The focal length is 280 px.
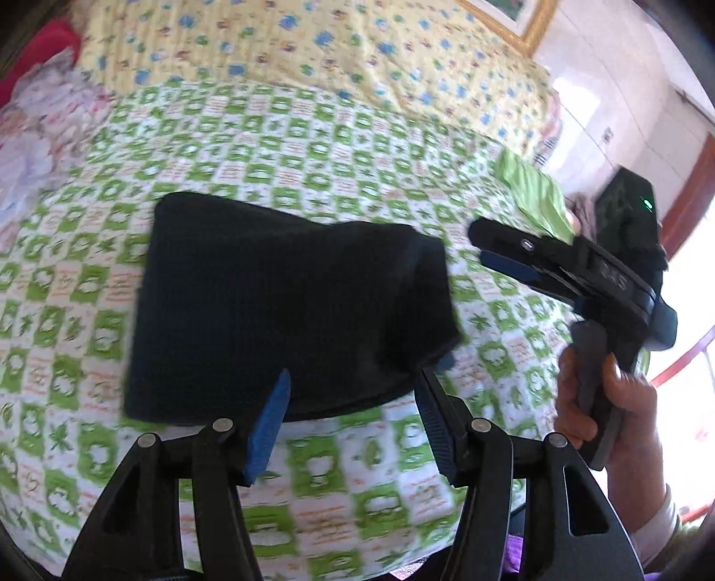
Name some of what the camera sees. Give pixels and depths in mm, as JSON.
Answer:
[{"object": "bed", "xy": [313, 146], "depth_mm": 403}]

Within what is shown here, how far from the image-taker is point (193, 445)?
61 mm

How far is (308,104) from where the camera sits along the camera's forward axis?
0.404 metres

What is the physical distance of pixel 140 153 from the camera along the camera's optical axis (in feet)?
0.900

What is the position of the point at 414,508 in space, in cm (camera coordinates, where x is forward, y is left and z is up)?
(16.0, -4.7, -15.7)

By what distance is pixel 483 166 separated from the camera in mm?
563

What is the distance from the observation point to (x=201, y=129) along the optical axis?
34.5cm

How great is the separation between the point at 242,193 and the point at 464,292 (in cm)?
29.2

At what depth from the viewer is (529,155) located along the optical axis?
65.9 centimetres

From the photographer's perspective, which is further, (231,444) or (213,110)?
(213,110)

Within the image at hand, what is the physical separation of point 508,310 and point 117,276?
0.431 metres

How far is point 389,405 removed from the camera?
0.685 feet

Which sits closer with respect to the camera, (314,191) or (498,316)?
(498,316)

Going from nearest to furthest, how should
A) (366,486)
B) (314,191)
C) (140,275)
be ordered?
(366,486) < (140,275) < (314,191)

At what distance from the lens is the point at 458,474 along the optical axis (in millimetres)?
60

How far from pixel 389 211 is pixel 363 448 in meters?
0.303

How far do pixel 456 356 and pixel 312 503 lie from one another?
0.188 metres

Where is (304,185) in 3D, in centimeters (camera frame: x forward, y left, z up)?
(34.5, 6.3, 15.4)
